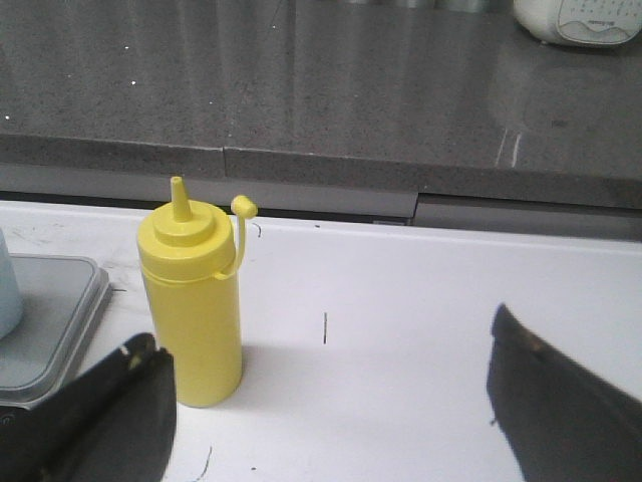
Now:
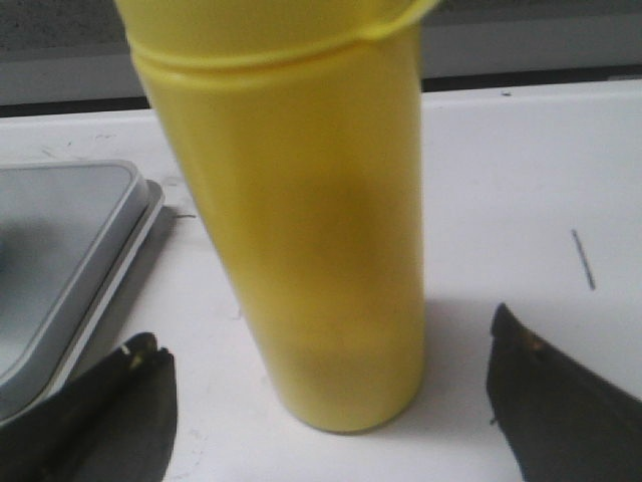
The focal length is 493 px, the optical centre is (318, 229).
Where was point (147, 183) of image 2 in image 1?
[100, 271]
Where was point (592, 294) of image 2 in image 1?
[323, 346]
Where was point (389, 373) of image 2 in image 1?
[222, 378]
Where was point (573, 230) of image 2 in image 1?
[325, 312]
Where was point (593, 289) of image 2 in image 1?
[324, 343]
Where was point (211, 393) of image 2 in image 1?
hidden
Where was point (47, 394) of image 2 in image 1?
[54, 387]
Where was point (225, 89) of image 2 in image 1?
[171, 288]
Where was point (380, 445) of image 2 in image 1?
[216, 411]
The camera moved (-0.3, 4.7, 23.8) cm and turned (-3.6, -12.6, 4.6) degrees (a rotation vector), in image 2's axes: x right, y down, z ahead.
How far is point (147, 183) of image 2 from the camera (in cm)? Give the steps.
Same point in image 1: (100, 271)
Lens distortion: small
Corrected for the turn = (100, 271) rotated by (3.6, 12.6, -4.6) degrees = (223, 250)
Shift in x = 223 - 147 = 76 px
Pixels from centre = 223 - 318 = -95 px
Depth = (focal length * move right - pixels from centre * move ahead) / shift = (493 * (-0.3) - (-95) * 23.8) / 76 = (-147.9 - (-2261)) / 76 = 2113.1 / 76 = 27.8 cm
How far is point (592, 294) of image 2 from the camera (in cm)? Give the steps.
Same point in image 1: (323, 346)
Lens distortion: small
Corrected for the turn = (323, 346) rotated by (3.6, 12.6, -4.6) degrees = (441, 311)
Shift in x = 441 - 592 = -151 px
Pixels from centre = 441 - 318 = 123 px
Depth = (focal length * move right - pixels from centre * move ahead) / shift = (493 * (-0.3) - 123 * 23.8) / (-151) = (-147.9 - 2927.4) / (-151) = -3075.3 / (-151) = 20.4 cm
